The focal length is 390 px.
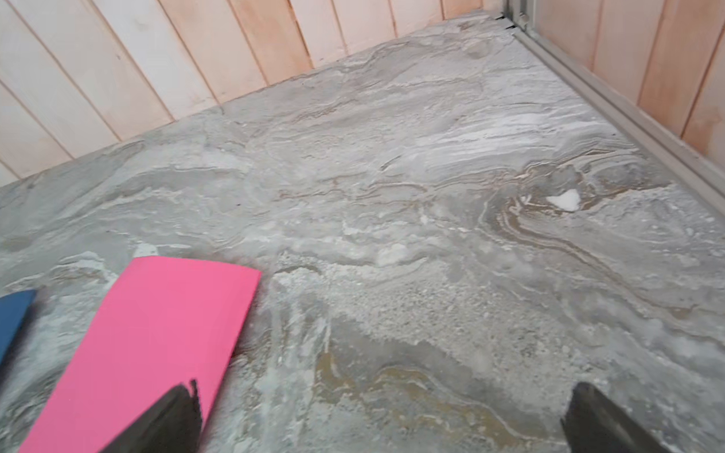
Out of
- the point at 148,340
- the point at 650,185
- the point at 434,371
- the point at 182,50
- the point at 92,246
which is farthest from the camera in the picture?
the point at 182,50

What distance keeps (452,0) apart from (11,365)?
0.579 metres

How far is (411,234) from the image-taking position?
298 millimetres

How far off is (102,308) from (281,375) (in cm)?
17.3

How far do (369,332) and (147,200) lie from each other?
31.4 centimetres

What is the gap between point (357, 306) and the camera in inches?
10.82

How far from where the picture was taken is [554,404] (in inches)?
8.10

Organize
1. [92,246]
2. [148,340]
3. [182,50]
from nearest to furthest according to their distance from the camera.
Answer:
1. [148,340]
2. [92,246]
3. [182,50]

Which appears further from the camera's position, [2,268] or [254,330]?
[2,268]

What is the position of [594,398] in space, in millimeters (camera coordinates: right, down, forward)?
(51, 35, 85)

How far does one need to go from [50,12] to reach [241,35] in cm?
19.6

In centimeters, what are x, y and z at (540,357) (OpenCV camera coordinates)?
(10.2, 6.9, 22.0)

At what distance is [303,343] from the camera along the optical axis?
0.271 meters

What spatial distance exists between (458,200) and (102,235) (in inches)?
14.61

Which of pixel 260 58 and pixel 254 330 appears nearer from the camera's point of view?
pixel 254 330

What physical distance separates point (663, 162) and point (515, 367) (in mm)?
192

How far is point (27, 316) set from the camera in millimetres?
383

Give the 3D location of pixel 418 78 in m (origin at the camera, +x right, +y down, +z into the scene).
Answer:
(0.066, -0.162, 0.430)

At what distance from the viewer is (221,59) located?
19.10 inches

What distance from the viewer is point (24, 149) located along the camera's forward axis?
52.6 centimetres

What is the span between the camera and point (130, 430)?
8.5cm

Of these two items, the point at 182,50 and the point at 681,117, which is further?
the point at 182,50

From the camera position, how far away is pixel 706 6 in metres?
0.251
